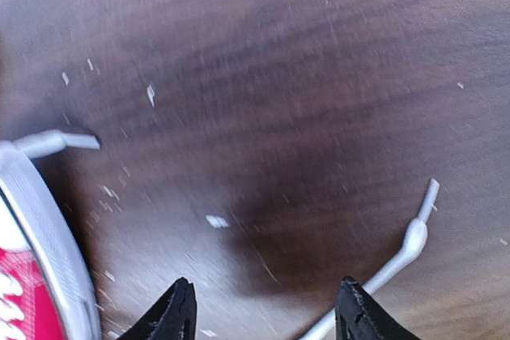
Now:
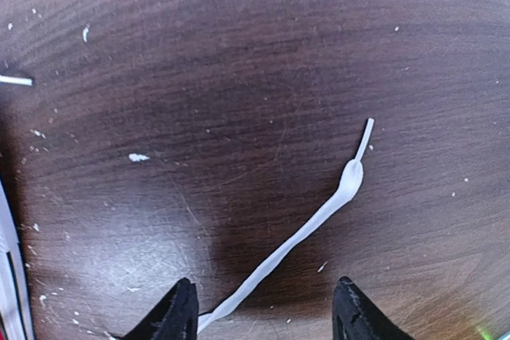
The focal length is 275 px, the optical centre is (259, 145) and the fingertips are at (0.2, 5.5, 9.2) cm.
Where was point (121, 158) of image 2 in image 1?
[199, 220]
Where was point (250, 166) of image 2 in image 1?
[326, 231]
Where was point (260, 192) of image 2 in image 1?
[334, 253]
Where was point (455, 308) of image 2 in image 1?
out of view
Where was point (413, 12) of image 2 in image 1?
[475, 65]
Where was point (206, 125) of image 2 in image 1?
[284, 192]
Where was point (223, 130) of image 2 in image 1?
[299, 197]
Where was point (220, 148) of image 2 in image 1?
[297, 214]
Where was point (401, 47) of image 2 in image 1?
[465, 105]
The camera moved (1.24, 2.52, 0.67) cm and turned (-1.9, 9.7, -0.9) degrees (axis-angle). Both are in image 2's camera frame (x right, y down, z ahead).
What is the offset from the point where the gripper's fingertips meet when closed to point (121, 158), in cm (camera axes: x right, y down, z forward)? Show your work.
In image 1: (199, 220)
Lens distortion: significant, but it mostly cancels in the depth
Corrected for the turn = (199, 220) rotated by (1.9, -9.7, 0.9) degrees = (147, 213)
Shift in y = 213 − 158 = 55 px
Pixels from centre = 213 − 145 = 68 px
Depth = (focal length × move down − pixels from centre × move ahead) / shift = (275 × 2.52 − 68 × 0.67) / 55 = (693 − 45.56) / 55 = 647.44 / 55 = 11.8 cm
Right of the camera ≈ -6.5 cm
Down from the camera ≈ 0.6 cm
From the fingertips = (right, down, depth) − fingertips = (-6.5, 0.6, 11.8) − (0.2, 5.5, 9.2) = (-6.7, -4.9, 2.6) cm
Between the fingers? no
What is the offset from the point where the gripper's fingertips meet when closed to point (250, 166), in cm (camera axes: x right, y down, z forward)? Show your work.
In image 1: (326, 231)
Lens distortion: too large to triangulate
Depth by eye ≈ 11.2 cm
Right of the camera = (x − centre x) × depth / focal length = (250 − 259) × 11.2 / 275 = -0.4 cm
Down from the camera = (y − centre y) × depth / focal length = (166 − 145) × 11.2 / 275 = 0.9 cm
From the fingertips = (right, down, depth) − fingertips = (-0.4, 0.9, 11.2) − (0.2, 5.5, 9.2) = (-0.6, -4.6, 2.0) cm
Between the fingers? no
